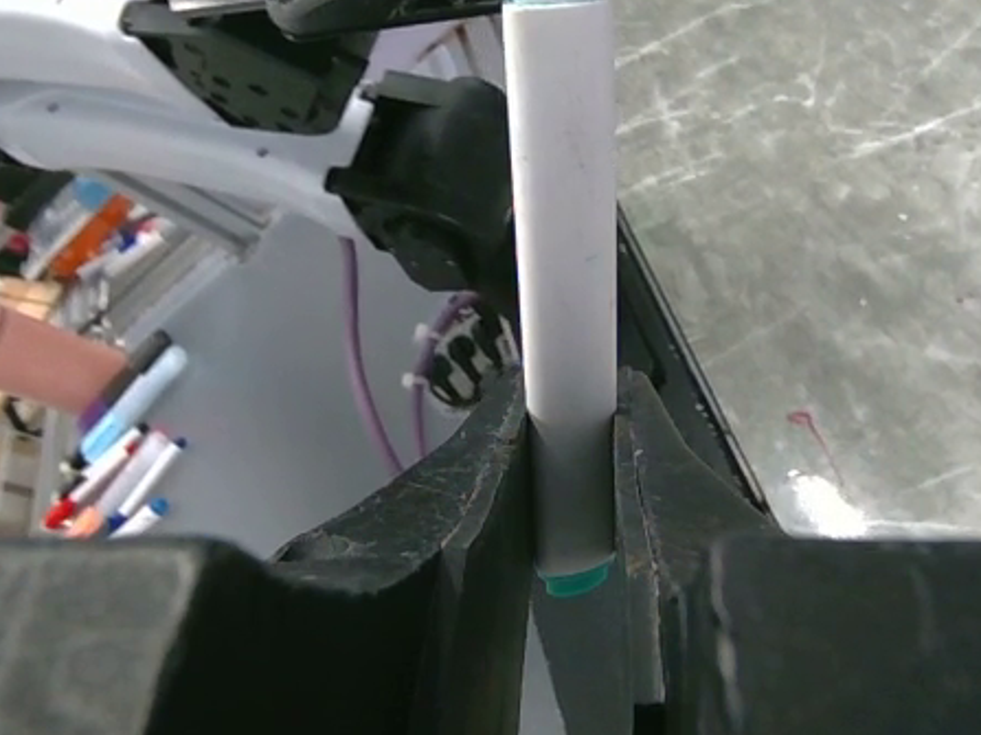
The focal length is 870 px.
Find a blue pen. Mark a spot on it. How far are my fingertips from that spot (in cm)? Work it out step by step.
Where the fingertips would meet: pixel (576, 390), depth ≈ 14.9 cm
Blue pen: pixel (143, 391), depth ≈ 69.0 cm
Forward = object depth - fingertip depth = 69.0 - 14.9 = 54.1 cm
Right of the fingertips ≈ -36.8 cm
Down from the fingertips ≈ 6.9 cm
Distance = sqrt(forward^2 + right^2 + down^2) = sqrt(54.1^2 + (-36.8)^2 + 6.9^2) = 65.8 cm
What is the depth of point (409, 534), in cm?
7.9
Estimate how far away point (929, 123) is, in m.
0.406
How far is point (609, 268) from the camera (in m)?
0.109
